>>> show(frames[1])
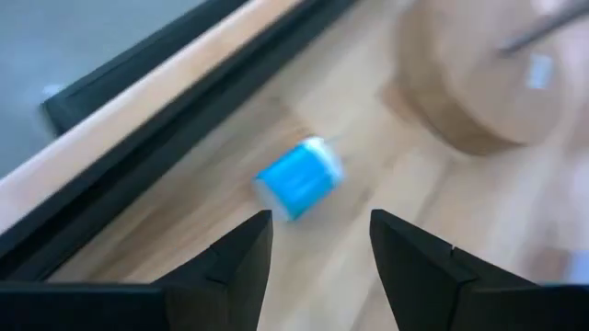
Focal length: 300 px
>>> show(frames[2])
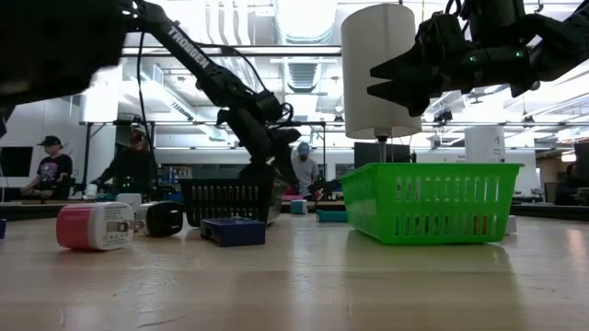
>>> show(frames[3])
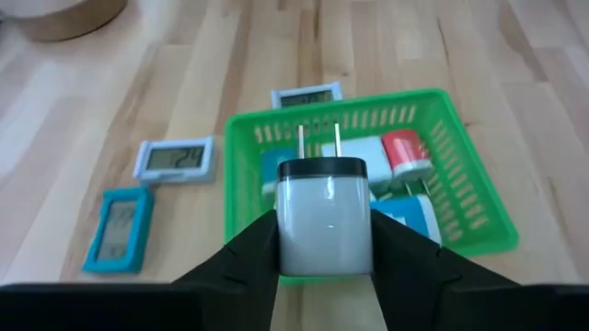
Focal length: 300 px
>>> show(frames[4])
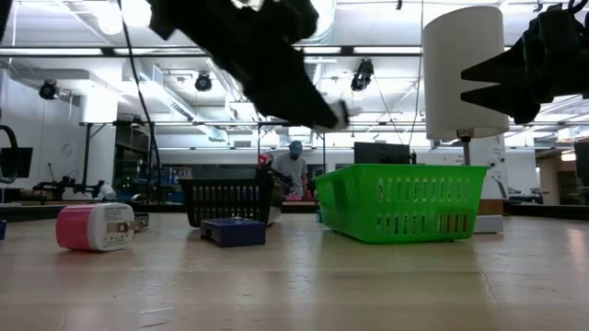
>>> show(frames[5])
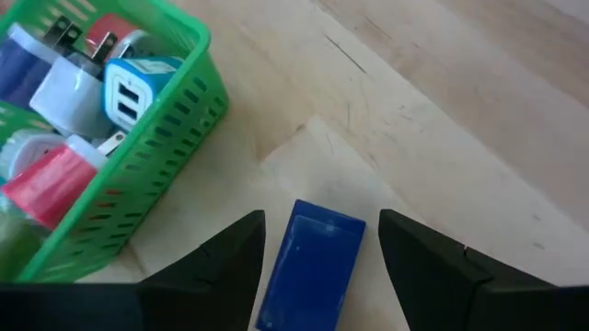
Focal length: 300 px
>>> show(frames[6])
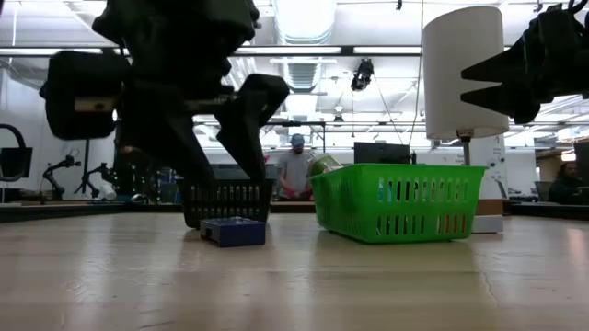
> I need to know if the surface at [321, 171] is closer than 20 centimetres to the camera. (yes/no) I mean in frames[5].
yes
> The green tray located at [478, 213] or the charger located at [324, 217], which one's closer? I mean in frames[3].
charger
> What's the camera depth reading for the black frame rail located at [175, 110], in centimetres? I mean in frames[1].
13.2
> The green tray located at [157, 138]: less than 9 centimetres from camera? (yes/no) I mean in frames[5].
no
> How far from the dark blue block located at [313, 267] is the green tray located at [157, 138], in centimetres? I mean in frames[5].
9.1
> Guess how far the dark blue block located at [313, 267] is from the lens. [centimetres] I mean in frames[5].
13.2
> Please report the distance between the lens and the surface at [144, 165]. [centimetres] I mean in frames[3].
23.4
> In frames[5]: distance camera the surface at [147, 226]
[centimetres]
17.2
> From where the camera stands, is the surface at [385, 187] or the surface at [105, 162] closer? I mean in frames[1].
surface at [105, 162]
